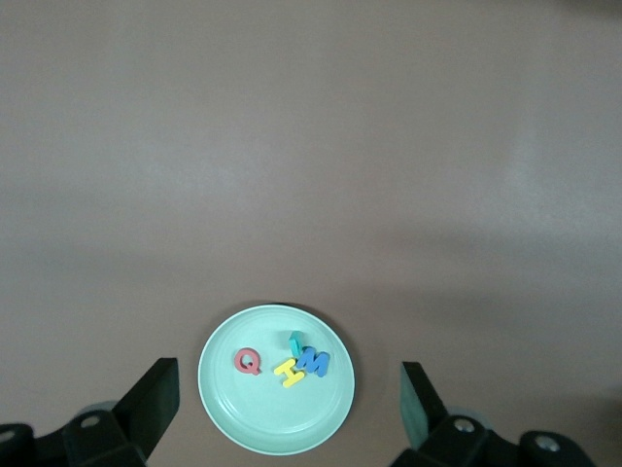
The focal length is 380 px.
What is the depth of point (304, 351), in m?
0.489
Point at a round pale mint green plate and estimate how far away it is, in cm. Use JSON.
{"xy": [273, 418], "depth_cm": 50.3}
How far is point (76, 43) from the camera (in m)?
0.477
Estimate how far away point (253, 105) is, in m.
0.473
